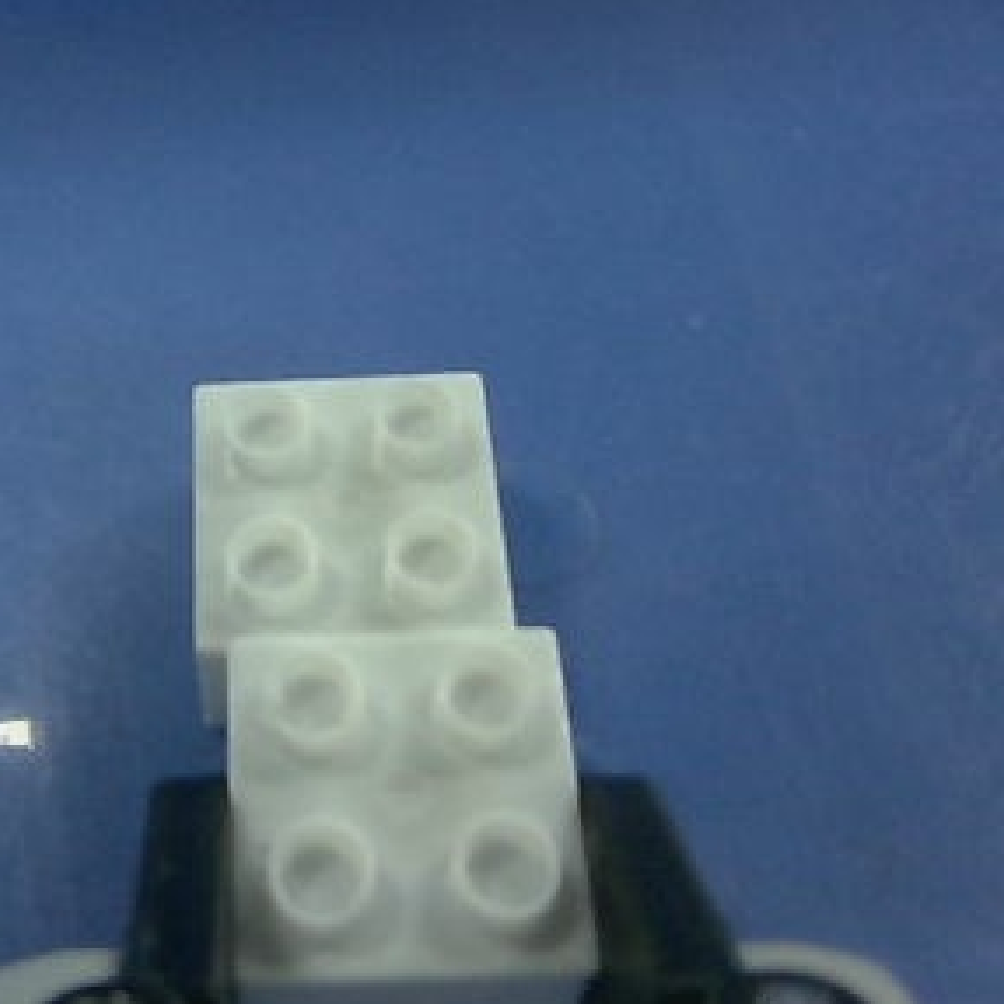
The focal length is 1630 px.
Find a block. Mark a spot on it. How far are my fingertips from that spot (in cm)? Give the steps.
Where the fingertips would meet: pixel (403, 879), depth ≈ 16.0 cm
Block: pixel (404, 792), depth ≈ 14.7 cm
Forward = object depth - fingertip depth = 14.7 - 16.0 = -1.3 cm
Right of the fingertips ≈ -0.1 cm
Down from the fingertips ≈ -1.3 cm
Total distance = √(forward² + right² + down²) = √((-1.3)² + (-0.1)² + (-1.3)²) = 1.8 cm
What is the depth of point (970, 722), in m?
0.17
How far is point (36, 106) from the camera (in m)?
0.23
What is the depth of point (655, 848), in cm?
14.1
